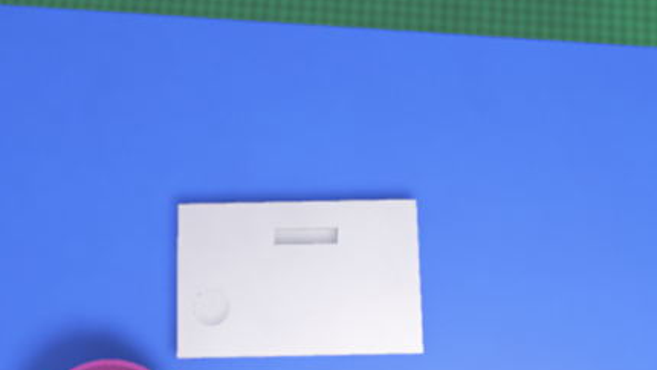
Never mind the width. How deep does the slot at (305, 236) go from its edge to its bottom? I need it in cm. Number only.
0.8
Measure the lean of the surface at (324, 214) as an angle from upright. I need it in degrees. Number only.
90
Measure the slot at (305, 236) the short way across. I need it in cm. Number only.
1.1
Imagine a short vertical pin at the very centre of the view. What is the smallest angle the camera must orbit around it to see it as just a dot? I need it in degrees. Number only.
11
